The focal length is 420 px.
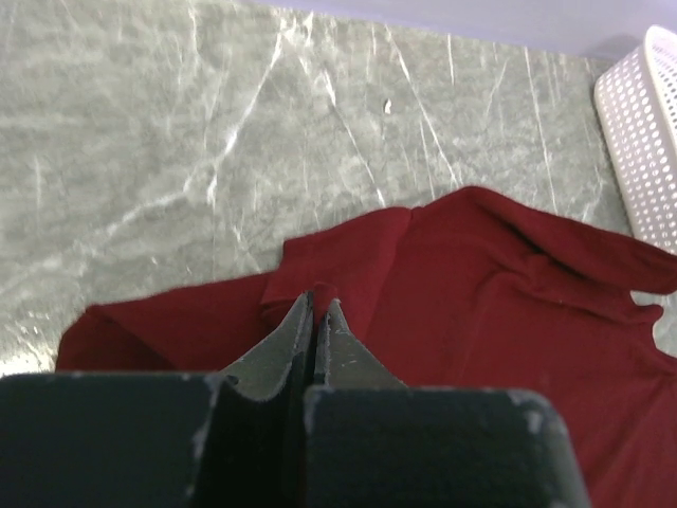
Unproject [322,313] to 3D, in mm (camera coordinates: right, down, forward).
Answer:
(-4, 17, 125)

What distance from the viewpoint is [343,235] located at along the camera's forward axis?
1.015 ft

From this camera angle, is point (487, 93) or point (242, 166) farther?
point (487, 93)

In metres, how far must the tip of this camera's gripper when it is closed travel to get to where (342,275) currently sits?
0.139

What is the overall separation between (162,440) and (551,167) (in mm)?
560

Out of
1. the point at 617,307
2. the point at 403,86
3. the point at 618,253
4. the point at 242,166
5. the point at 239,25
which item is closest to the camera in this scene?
the point at 242,166

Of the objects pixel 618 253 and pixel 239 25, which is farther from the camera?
pixel 618 253

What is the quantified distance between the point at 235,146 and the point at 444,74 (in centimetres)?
26.1

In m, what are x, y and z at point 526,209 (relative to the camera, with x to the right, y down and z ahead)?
(0.187, -0.047, 0.406)

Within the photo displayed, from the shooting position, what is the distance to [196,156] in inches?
10.87

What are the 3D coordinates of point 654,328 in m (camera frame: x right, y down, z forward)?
(0.421, 0.095, 0.542)

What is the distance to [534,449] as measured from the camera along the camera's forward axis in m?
0.030

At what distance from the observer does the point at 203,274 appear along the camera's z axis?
261mm

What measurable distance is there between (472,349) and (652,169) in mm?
387

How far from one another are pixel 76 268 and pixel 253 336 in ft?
0.346

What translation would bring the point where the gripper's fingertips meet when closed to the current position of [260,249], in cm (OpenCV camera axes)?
(-4.6, -2.3, 13.6)

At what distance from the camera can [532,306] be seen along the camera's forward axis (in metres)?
0.412

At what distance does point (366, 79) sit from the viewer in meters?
0.374

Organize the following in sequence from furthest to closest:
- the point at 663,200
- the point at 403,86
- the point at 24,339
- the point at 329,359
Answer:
the point at 663,200 > the point at 403,86 > the point at 24,339 > the point at 329,359

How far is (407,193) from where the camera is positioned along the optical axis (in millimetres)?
368

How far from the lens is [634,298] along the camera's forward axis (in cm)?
52.1

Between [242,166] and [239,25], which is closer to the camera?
[242,166]

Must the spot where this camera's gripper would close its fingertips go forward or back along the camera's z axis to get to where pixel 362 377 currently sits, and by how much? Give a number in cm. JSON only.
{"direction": "back", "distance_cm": 7.1}

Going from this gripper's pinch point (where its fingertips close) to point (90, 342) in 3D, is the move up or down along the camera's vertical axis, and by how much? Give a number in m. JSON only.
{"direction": "down", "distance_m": 0.028}

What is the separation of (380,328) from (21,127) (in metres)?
0.260

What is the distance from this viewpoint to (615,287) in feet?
1.479

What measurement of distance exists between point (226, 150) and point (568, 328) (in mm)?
388
